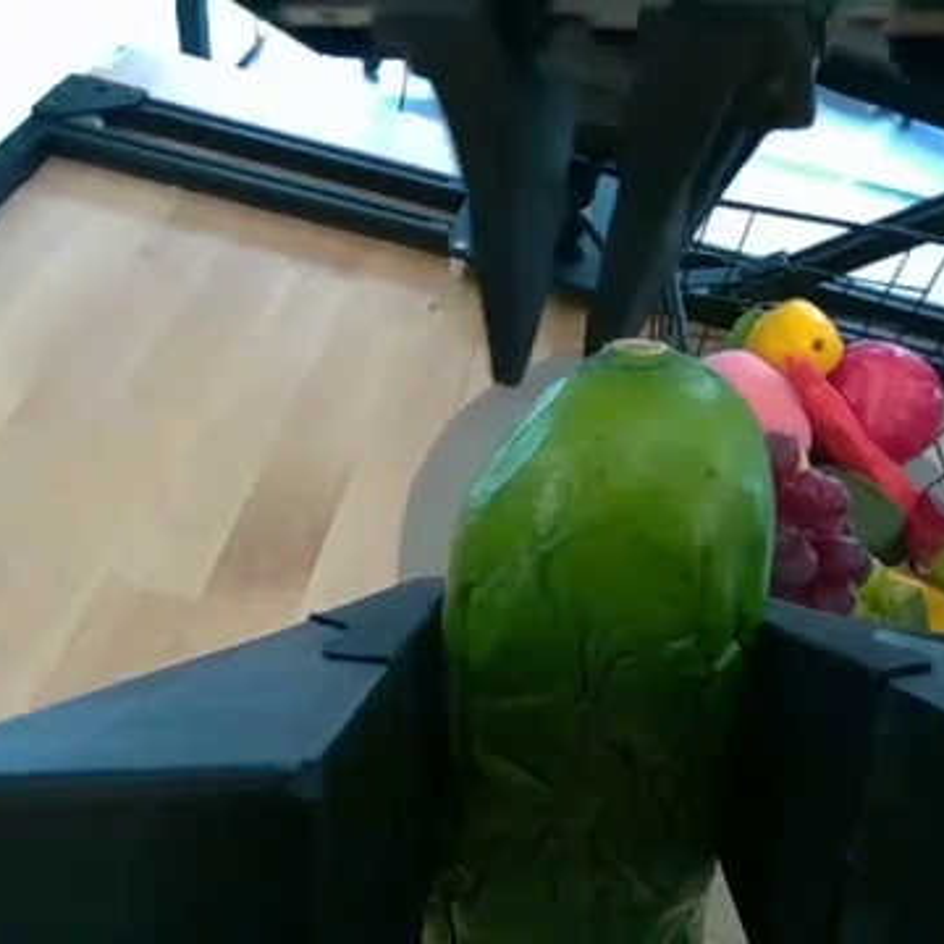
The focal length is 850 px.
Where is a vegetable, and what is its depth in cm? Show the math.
Pixel: (609, 554)
Edges: (445, 636), (741, 652)
Size in the image = sqrt((741 - 445)^2 + (652 - 636)^2) = 296 px
Actual size ≈ 3.1 cm
Depth = focal length * actual size / size in the image = 850 * 3.1 / 296 = 8.9 cm
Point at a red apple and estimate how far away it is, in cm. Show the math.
Pixel: (885, 378)
Edges: (857, 343), (931, 444)
Size in the image = sqrt((931 - 857)^2 + (444 - 343)^2) = 125 px
Actual size ≈ 7.5 cm
Depth = focal length * actual size / size in the image = 850 * 7.5 / 125 = 51.0 cm
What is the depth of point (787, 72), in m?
0.170
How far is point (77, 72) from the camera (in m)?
0.659
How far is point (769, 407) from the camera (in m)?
0.465
